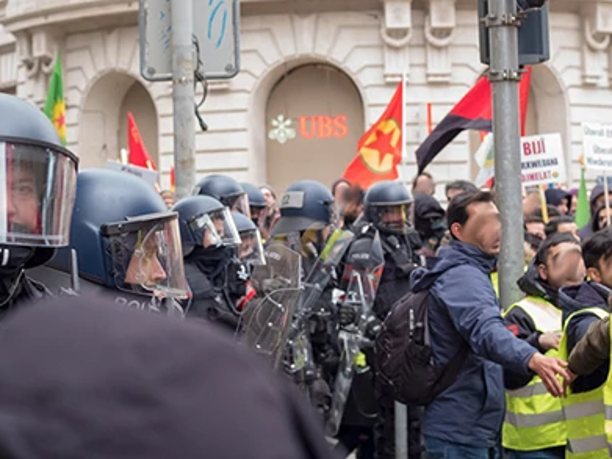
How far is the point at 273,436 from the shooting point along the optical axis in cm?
107

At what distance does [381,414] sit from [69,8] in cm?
1822

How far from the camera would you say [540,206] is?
1218cm

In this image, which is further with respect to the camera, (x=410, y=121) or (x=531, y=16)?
(x=410, y=121)

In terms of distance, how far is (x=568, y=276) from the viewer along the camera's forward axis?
7.06 metres

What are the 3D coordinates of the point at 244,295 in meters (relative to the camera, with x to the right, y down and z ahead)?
(-0.35, 0.38, 9.29)

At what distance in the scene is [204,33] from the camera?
973cm

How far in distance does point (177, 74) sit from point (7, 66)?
2099 centimetres

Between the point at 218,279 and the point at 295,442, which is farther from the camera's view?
the point at 218,279

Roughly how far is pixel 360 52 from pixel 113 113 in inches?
195

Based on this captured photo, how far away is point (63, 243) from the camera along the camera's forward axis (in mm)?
3771

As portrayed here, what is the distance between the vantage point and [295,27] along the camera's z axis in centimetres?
2612

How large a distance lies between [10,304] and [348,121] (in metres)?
23.0

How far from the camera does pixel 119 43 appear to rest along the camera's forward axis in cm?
2717

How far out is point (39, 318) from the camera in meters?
1.10

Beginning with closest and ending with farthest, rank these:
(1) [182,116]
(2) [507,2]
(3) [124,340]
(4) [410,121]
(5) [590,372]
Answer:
(3) [124,340] < (5) [590,372] < (2) [507,2] < (1) [182,116] < (4) [410,121]

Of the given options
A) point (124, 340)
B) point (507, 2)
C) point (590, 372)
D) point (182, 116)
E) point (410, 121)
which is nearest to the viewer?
point (124, 340)

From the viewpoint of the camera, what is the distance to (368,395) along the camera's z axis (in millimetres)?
10456

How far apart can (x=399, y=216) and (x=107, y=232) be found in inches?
192

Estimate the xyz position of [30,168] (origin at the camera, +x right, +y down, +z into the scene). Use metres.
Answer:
(-0.65, -0.15, 3.78)

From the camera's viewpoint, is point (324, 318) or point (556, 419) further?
point (324, 318)

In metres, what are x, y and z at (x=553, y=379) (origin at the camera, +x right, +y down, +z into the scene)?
(0.95, 0.58, 6.10)

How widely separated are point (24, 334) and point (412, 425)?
28.6 ft
